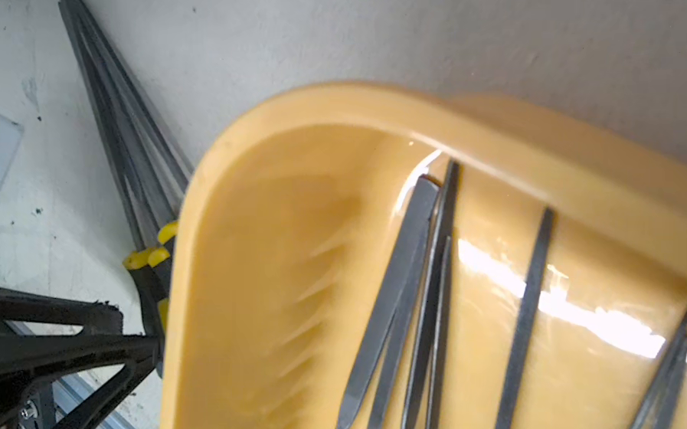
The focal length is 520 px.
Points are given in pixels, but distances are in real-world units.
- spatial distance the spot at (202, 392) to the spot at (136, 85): 13 centimetres
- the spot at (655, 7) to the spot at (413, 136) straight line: 7 centimetres
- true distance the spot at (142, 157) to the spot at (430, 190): 14 centimetres
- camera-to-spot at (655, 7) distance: 10 centimetres
